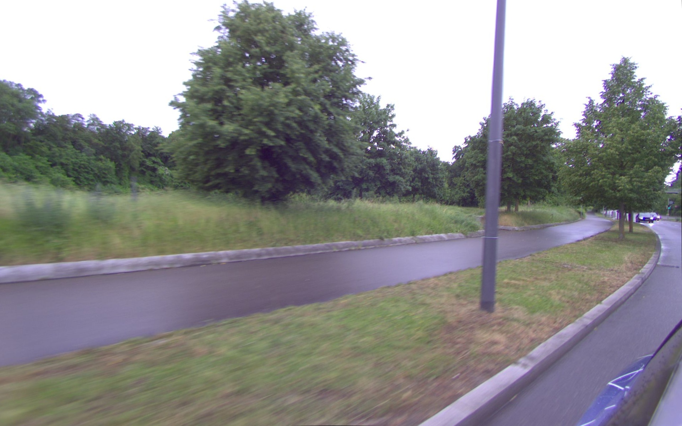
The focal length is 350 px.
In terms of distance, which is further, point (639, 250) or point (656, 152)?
point (656, 152)

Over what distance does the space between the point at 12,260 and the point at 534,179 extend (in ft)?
92.3

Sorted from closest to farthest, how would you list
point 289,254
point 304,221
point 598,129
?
point 289,254, point 304,221, point 598,129

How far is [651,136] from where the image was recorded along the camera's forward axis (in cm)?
1554

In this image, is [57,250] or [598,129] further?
[598,129]

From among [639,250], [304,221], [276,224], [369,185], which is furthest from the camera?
[369,185]

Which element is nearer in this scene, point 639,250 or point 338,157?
point 338,157

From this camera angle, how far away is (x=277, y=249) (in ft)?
28.8

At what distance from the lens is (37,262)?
5907mm

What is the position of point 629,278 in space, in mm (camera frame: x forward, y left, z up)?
(7520, -6258, -1418)

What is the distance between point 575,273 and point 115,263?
934 centimetres

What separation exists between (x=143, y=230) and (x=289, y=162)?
425 cm

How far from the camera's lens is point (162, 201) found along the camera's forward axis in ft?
30.8

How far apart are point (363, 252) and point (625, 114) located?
15768 millimetres

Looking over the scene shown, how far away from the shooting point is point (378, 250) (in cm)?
1027

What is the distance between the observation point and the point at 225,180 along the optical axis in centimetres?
1050

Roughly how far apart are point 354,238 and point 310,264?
11.0 feet

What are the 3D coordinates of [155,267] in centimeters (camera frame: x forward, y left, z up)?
(680, 348, -109)

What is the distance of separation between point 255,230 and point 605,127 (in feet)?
57.7

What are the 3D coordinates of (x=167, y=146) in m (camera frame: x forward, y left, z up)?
(11.04, 5.30, 1.87)

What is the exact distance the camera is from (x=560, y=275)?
739 cm

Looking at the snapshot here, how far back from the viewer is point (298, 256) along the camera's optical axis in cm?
867

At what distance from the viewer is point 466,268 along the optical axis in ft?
25.7
